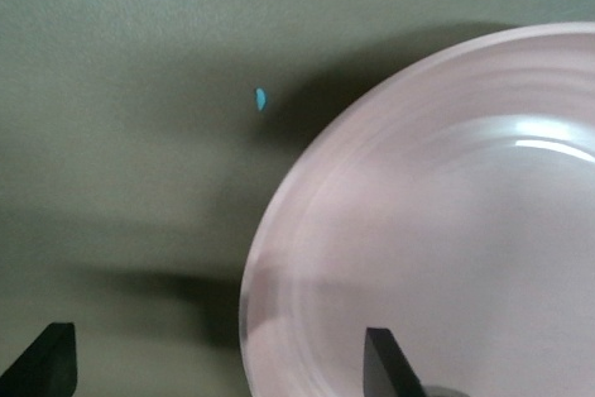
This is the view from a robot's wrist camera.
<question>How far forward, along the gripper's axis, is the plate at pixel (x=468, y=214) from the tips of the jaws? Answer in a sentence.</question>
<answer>Ignoring sideways offset, the plate at pixel (x=468, y=214) is ahead of the fingertips along the tool axis by 0.022 m.</answer>
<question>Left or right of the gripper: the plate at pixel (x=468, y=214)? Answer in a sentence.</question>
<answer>In the photo, the plate at pixel (x=468, y=214) is found to the right of the gripper.</answer>
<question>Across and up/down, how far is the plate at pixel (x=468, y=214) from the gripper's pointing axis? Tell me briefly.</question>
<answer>Move 0.091 m to the right and 0.043 m up.</answer>
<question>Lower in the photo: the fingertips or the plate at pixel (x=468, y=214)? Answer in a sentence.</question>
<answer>The fingertips are lower in the photo.</answer>
